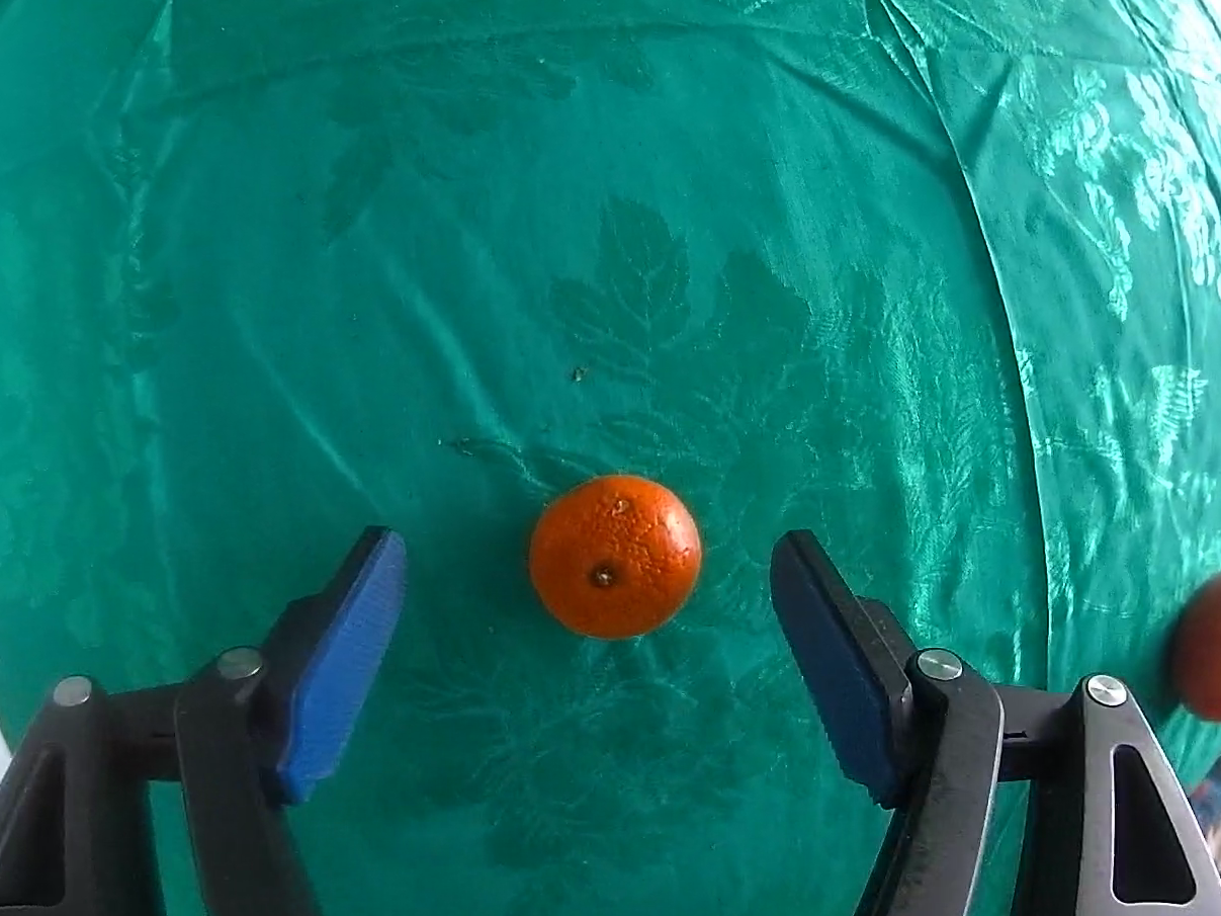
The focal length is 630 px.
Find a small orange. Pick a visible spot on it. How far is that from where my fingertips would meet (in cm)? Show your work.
Where the fingertips would meet: at (585, 536), depth ≈ 13.1 cm
Small orange: at (614, 556), depth ≈ 11.2 cm
Forward = object depth − fingertip depth = 11.2 − 13.1 = -1.9 cm
Right of the fingertips ≈ 0.5 cm
Down from the fingertips ≈ -0.1 cm
Total distance = √(forward² + right² + down²) = √((-1.9)² + 0.5² + (-0.1)²) = 2.0 cm
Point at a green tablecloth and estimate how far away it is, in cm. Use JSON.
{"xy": [493, 159], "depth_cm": 14.6}
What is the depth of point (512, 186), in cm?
14.6
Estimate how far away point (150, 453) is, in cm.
12.4
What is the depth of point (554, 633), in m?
0.131
